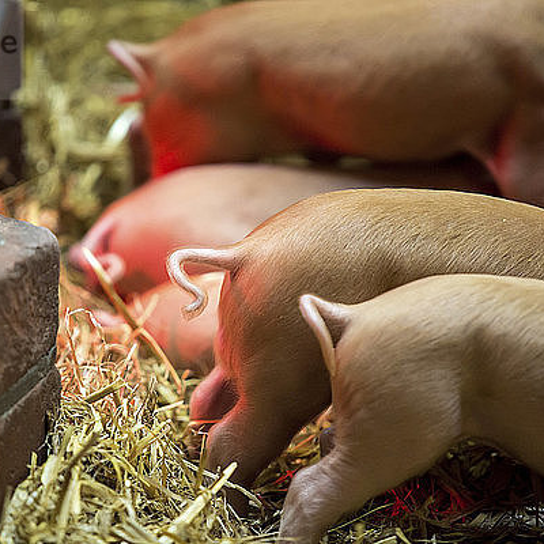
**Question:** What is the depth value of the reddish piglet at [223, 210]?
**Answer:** 122 centimeters.

